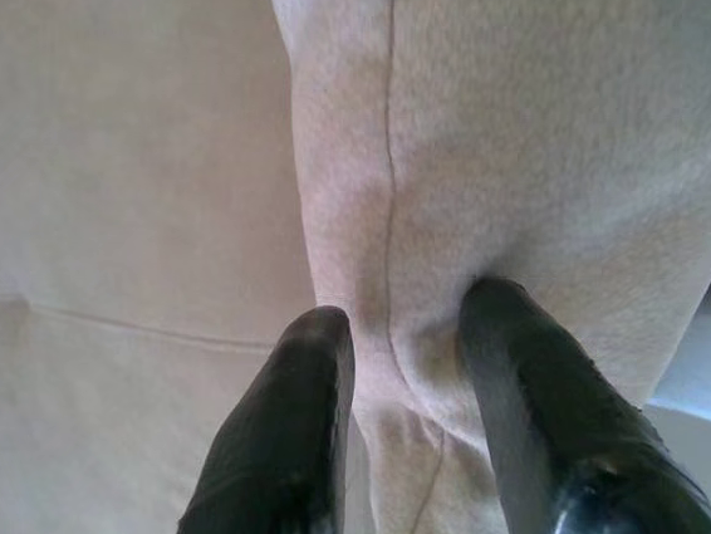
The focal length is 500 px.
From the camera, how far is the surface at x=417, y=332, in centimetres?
10.1 cm
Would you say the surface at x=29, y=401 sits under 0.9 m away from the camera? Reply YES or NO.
YES
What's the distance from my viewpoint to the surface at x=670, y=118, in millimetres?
81 mm
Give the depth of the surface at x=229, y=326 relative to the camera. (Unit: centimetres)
30.0 cm
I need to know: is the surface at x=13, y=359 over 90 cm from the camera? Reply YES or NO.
NO
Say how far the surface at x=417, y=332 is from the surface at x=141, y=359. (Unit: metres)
0.291 m
